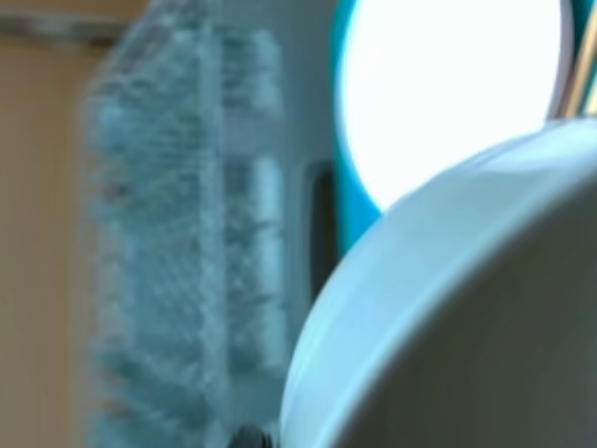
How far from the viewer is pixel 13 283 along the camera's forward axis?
100.0 centimetres

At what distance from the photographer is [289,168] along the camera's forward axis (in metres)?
0.49

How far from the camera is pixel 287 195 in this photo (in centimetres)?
49.2

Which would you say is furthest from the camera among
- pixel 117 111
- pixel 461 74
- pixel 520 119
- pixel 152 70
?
pixel 117 111

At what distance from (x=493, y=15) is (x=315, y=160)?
187mm

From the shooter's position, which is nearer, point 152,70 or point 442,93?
point 442,93

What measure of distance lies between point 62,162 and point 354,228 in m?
0.72

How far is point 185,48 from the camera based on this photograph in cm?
62.5

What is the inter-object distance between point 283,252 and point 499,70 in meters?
0.21

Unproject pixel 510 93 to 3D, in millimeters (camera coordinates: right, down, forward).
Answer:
(108, -67, 342)

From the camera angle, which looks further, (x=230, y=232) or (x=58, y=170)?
(x=58, y=170)

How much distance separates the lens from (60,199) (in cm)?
104.1

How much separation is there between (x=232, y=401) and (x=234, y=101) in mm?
213

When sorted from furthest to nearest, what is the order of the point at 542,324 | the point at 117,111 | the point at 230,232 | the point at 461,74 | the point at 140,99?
the point at 117,111, the point at 140,99, the point at 230,232, the point at 461,74, the point at 542,324

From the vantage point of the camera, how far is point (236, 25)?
1.603ft

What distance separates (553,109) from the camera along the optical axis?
315 millimetres

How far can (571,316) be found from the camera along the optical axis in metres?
0.12

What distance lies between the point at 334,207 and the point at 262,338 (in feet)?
0.37

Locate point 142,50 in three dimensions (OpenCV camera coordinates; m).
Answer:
(-0.162, -0.179, 0.679)

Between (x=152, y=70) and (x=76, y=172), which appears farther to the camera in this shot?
(x=76, y=172)

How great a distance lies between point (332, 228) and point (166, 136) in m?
0.28

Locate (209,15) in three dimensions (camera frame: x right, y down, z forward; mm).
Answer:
(-66, -153, 484)

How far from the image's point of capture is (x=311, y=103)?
50.9 centimetres
